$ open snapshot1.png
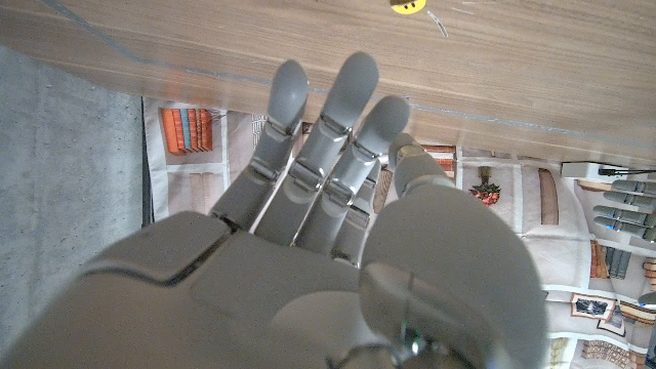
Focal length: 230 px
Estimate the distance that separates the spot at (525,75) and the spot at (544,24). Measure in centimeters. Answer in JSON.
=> {"result_cm": 9.1}
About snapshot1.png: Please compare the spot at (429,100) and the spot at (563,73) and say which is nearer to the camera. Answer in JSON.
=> {"result": "spot at (563,73)"}
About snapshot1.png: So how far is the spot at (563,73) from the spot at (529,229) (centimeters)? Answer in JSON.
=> {"result_cm": 62.1}
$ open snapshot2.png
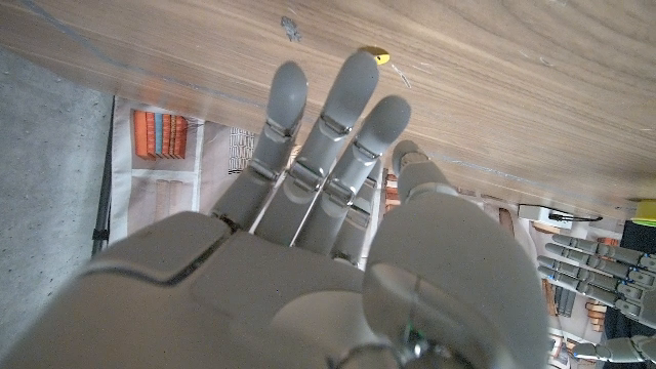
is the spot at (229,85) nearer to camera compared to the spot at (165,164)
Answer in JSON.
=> {"result": true}
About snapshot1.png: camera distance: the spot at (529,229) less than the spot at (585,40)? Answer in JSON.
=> {"result": false}
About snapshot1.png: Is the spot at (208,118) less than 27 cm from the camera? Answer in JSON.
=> {"result": false}
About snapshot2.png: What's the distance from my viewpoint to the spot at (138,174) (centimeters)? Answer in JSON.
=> {"result_cm": 58.5}
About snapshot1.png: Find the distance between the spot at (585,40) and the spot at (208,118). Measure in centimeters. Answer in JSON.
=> {"result_cm": 68.8}
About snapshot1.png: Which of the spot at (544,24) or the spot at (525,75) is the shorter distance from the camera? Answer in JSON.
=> {"result": "spot at (544,24)"}
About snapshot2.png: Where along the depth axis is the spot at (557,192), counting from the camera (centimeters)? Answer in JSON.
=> {"result_cm": 50.9}
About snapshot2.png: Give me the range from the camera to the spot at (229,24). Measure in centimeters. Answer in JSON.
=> {"result_cm": 18.9}
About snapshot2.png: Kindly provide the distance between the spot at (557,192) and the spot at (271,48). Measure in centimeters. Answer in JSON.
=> {"result_cm": 64.6}
